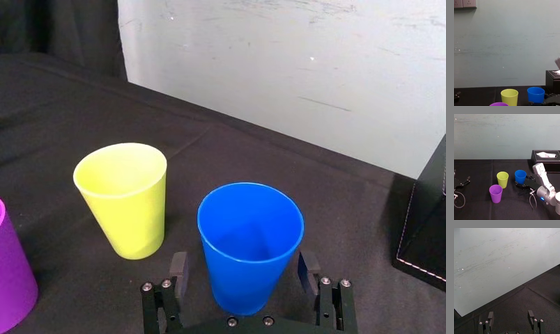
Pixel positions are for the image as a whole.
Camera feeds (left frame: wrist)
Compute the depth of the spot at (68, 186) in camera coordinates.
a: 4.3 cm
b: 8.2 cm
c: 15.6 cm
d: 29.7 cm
d: 29.7 cm
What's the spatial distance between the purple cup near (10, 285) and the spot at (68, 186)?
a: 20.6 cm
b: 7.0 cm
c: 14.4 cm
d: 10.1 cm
c: 14.4 cm
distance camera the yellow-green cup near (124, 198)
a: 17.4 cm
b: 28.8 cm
a: 17.4 cm
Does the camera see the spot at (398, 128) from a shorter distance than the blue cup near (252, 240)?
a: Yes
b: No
b: No
